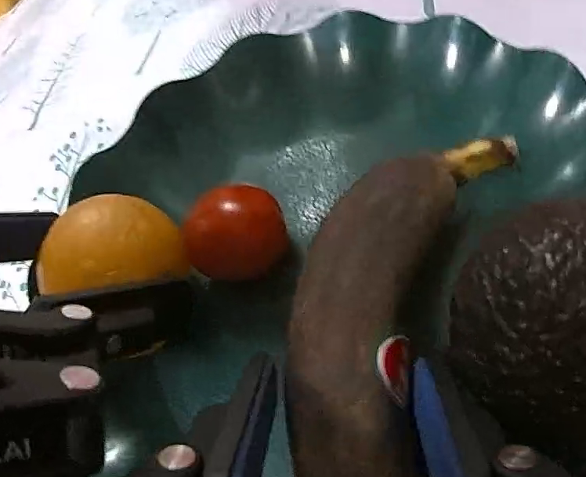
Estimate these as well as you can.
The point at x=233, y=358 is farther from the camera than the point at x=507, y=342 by 2.5in.
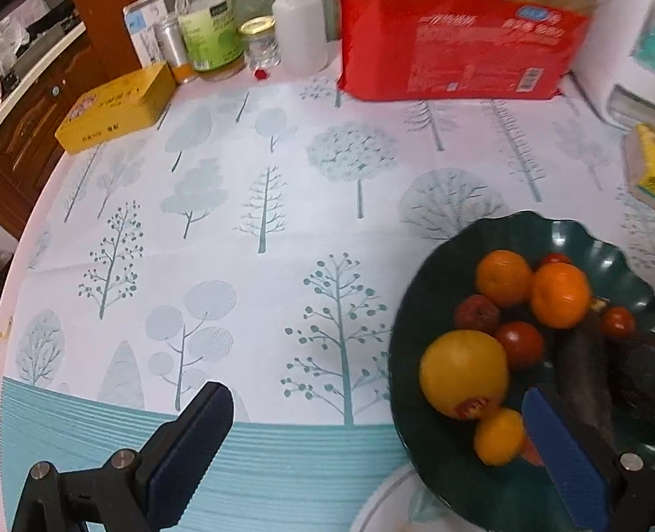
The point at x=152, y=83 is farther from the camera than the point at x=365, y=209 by 3.4in.
